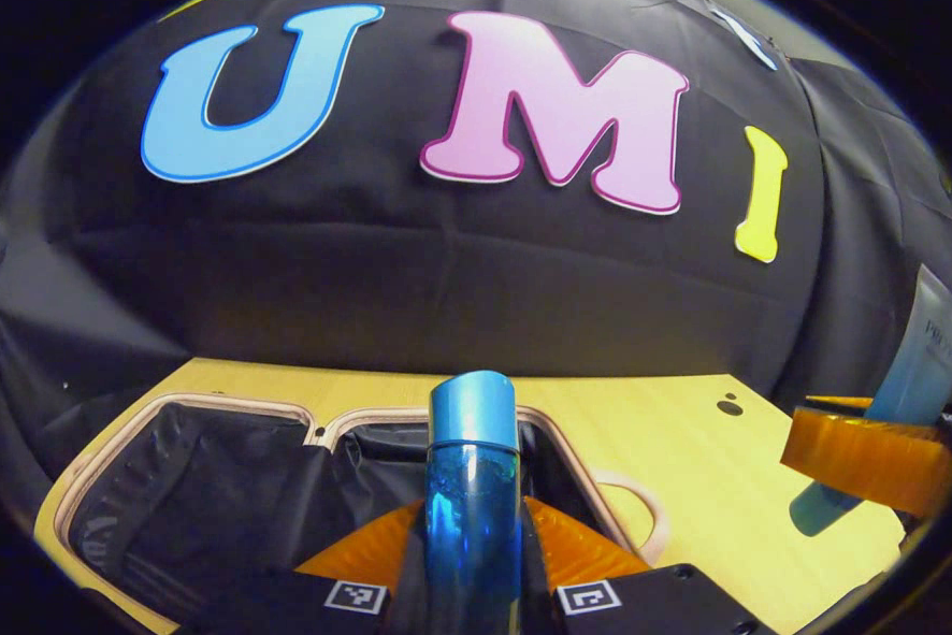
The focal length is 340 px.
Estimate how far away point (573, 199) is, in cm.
38.7
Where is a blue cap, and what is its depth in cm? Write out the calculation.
Location: (473, 399)
Endpoints: (430, 411), (515, 411)
Span in the image = 515 − 430 = 85 px
Actual span ≈ 3.4 cm
Distance = focal length × actual span / span in the image = 340 × 3.4 / 85 = 13.6 cm
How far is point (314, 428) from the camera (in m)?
0.287
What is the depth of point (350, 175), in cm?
32.9
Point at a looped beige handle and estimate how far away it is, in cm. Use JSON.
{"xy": [635, 490], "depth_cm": 33.2}
